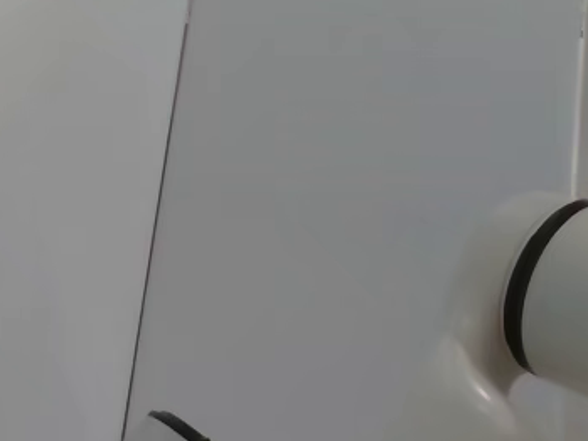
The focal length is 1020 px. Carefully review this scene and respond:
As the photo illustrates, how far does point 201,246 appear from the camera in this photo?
101.4cm

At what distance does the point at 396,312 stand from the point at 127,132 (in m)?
0.310

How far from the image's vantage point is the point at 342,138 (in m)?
1.014

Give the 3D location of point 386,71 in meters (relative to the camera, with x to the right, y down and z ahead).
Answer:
(0.091, -0.146, 1.025)

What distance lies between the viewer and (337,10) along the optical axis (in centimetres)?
105.2

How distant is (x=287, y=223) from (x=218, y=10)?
24.1cm

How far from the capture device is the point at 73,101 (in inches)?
35.23

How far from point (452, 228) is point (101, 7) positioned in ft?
1.246

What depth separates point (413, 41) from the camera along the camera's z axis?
1.028 metres

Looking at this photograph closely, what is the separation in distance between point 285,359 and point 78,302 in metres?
0.202

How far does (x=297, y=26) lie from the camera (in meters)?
1.055

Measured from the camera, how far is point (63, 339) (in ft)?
2.888

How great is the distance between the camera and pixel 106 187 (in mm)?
955

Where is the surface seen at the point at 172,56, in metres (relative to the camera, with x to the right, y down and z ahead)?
(-0.127, -0.172, 1.085)

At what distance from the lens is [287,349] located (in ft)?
3.178

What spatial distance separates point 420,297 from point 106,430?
32.2 centimetres

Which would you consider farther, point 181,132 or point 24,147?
point 181,132

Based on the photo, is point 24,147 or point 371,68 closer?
point 24,147

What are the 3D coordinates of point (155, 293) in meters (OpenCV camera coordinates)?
(-0.137, 0.073, 1.011)

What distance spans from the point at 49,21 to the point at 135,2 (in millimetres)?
161
